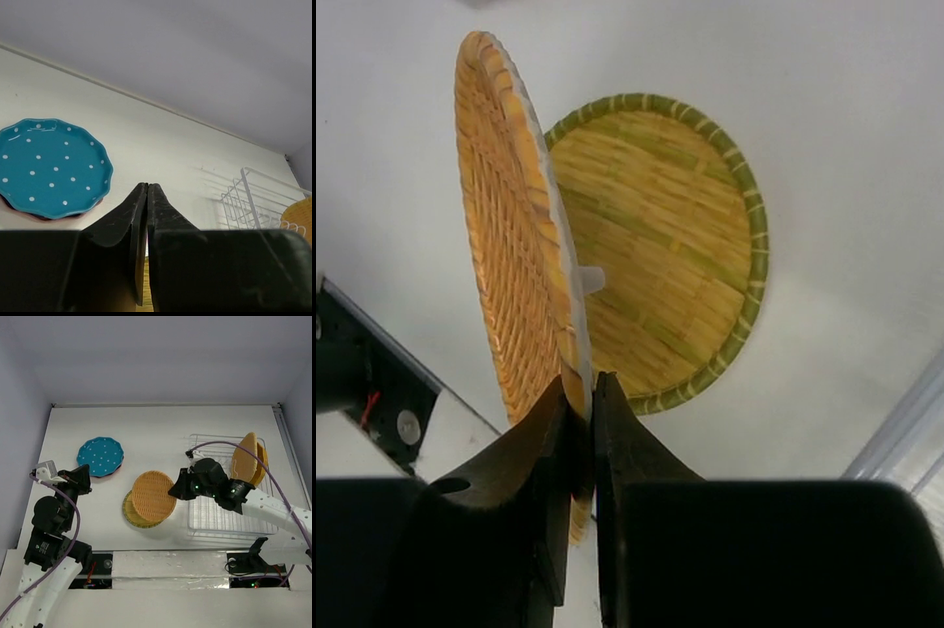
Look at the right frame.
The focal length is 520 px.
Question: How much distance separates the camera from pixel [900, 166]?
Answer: 22.8 centimeters.

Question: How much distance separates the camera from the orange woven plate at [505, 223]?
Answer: 19.3 centimeters.

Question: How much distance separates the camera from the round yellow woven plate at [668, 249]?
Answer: 27.5 centimeters.

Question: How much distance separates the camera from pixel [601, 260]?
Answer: 30.0 centimeters.

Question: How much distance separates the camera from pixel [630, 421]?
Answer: 10.3 centimeters.

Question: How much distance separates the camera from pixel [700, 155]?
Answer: 25.9 centimeters.

